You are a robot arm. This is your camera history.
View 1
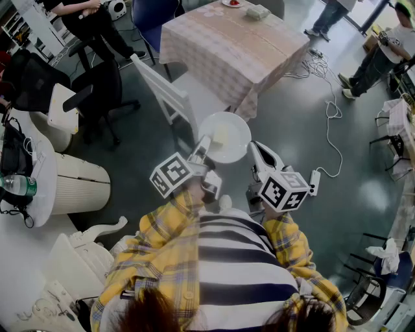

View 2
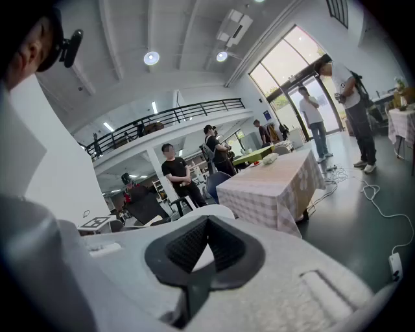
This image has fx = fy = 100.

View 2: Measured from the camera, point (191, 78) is 381 cm away.
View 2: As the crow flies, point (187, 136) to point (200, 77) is 332 cm.
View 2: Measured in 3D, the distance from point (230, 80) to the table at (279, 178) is 614 cm.
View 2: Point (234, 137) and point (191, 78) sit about 394 cm from each other.
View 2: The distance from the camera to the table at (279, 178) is 49 cm.
